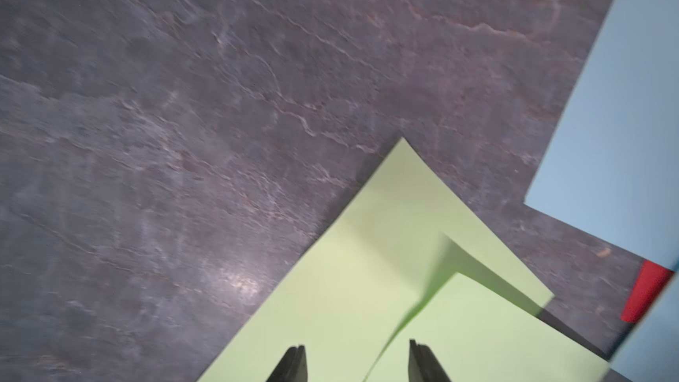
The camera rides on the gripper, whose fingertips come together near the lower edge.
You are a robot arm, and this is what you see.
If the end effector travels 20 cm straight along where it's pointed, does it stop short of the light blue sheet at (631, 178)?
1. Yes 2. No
2
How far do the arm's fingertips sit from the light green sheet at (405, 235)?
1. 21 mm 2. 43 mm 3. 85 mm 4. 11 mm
3
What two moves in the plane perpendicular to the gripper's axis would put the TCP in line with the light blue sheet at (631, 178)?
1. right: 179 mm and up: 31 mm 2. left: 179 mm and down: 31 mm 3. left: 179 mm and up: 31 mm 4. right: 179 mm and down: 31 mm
1
